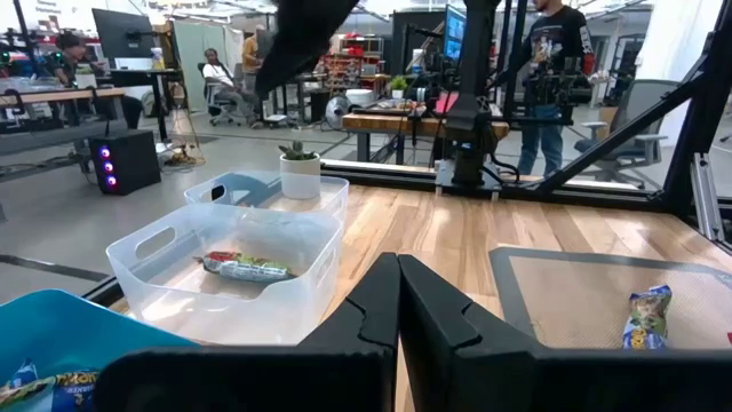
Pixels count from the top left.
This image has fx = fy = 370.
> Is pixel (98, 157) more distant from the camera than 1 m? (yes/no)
Yes
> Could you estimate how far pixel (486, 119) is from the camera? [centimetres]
Roughly 67.6 cm
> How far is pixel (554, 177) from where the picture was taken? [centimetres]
Roughly 71.2 cm
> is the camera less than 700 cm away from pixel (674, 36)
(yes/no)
Yes
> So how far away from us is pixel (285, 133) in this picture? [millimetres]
Roughly 4722 mm
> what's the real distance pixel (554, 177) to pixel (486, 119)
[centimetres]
Roughly 18.0 cm
